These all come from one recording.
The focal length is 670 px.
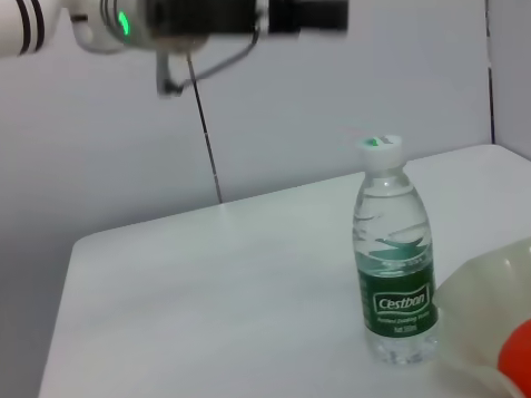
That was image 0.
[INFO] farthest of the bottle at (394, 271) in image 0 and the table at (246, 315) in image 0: table
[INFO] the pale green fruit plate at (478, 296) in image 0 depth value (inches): 21.3
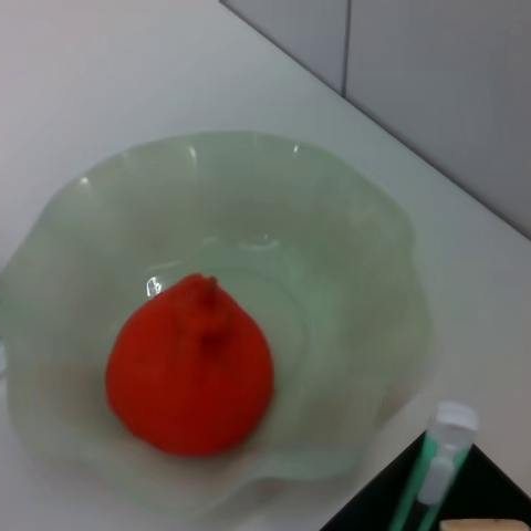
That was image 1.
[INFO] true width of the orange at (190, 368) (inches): 3.2
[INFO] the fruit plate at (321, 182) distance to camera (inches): 15.7
